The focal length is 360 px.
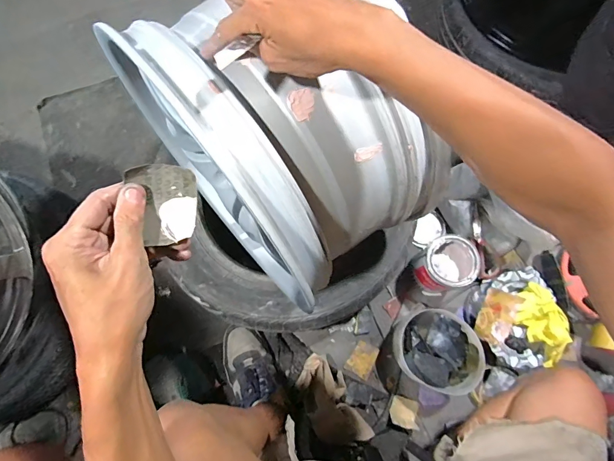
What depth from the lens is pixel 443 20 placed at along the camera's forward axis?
2.854ft

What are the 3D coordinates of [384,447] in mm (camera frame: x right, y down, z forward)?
(154, 431, 717)

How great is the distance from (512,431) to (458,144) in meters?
0.479

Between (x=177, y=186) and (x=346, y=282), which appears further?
(x=346, y=282)

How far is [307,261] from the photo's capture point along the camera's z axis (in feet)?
1.341

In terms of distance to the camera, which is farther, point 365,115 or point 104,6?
point 104,6

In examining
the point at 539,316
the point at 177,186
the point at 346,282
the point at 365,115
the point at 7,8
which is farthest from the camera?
the point at 7,8

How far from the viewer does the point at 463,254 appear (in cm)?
78.2

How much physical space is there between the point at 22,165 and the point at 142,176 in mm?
818

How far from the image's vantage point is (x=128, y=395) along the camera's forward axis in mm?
253

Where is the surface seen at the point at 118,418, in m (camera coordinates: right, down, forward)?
(-0.130, 0.129, 0.246)

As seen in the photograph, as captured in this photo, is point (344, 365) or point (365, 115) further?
point (344, 365)

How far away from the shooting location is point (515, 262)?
0.835 metres

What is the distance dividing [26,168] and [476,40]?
43.34 inches

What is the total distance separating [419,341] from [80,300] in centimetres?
65.6

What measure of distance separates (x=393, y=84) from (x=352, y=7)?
67mm

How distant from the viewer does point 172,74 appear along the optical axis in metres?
0.342

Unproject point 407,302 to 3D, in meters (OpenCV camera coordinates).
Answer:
(0.226, 0.162, 0.817)

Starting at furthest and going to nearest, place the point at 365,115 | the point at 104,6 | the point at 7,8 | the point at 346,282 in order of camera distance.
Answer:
the point at 104,6 → the point at 7,8 → the point at 346,282 → the point at 365,115

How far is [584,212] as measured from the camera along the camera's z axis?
0.273 meters

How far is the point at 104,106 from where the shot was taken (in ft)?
3.399

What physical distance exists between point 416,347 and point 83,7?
1265 millimetres

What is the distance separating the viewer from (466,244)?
28.95 inches
